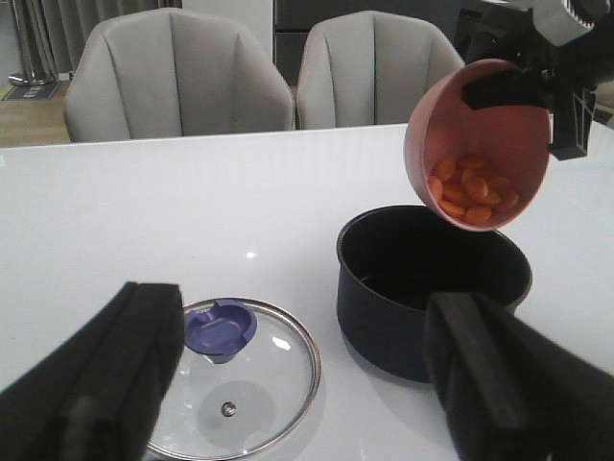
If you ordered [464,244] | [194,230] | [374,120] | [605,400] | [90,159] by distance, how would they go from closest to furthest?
[605,400], [464,244], [194,230], [90,159], [374,120]

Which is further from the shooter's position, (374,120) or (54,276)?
(374,120)

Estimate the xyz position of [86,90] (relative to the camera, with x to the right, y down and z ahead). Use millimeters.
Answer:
(-441, -241, 954)

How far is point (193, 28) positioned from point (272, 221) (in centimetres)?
64.5

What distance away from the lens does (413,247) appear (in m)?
0.524

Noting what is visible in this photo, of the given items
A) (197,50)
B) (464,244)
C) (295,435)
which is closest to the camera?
(295,435)

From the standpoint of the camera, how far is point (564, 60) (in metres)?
0.345

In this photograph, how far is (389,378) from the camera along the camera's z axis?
1.377 ft

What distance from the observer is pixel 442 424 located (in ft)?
1.259

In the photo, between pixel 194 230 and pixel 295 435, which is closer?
pixel 295 435

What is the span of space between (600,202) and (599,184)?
6.6 cm

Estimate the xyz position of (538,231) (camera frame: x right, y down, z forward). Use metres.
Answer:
(0.313, 0.028, 0.645)

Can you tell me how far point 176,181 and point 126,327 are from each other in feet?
2.184

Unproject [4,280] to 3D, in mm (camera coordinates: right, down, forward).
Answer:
(-326, 75, 514)

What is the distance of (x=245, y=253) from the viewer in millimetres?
574

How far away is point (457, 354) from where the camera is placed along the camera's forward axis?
90 mm

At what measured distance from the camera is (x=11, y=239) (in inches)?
22.85

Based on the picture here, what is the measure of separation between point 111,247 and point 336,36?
0.812m

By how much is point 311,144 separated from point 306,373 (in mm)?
525

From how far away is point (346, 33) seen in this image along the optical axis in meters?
1.176

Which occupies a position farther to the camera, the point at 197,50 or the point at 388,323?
the point at 197,50

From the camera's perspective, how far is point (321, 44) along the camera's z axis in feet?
3.745

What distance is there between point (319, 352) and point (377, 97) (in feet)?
3.013
